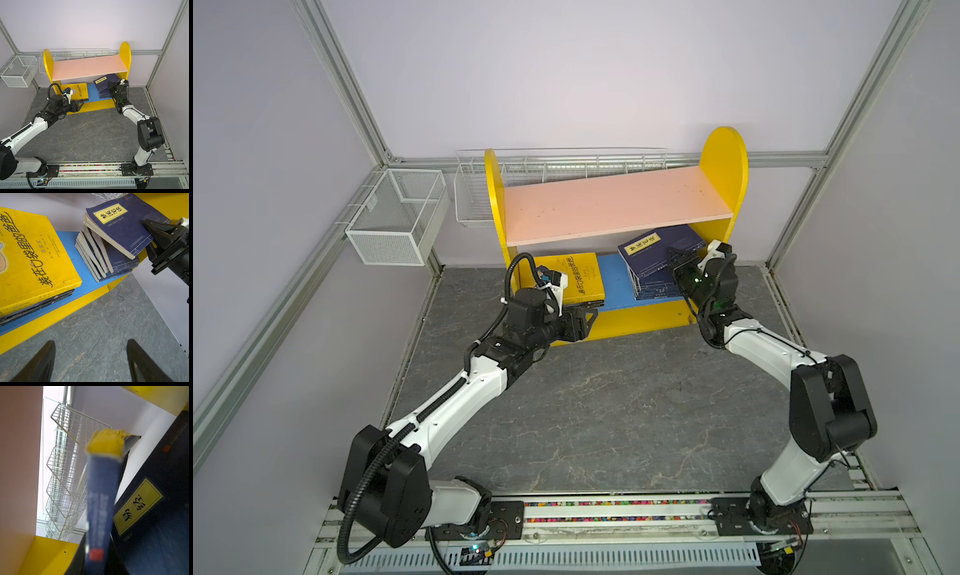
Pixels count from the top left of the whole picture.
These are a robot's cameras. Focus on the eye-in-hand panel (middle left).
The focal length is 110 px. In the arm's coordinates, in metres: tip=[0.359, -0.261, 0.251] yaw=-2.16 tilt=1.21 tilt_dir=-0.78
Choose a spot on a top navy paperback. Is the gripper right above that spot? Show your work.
Top navy paperback: pixel (116, 227)
Where the gripper would land: (44, 369)
Offset right in the image: about 0.046 m
Offset up in the image: about 0.199 m
Image right, in the arm's axes = (cos(yaw), sin(yaw)) = (cos(-2.16), sin(-2.16)) = (-0.556, -0.831)
Image up, in the arm's axes = (-sin(yaw), cos(yaw)) = (0.831, -0.556)
Move = offset right * image right + offset up * image up = 0.046 * (-0.556, -0.831) + 0.199 * (0.831, -0.556) = (0.140, -0.149) m
Goal = tip + move = (0.359, -0.261) + (0.140, -0.149) = (0.499, -0.410) m
Distance to move = sqrt(0.140^2 + (-0.149)^2) = 0.204 m
Lined up (within 0.02 m)? 0.204 >= 0.02, so no
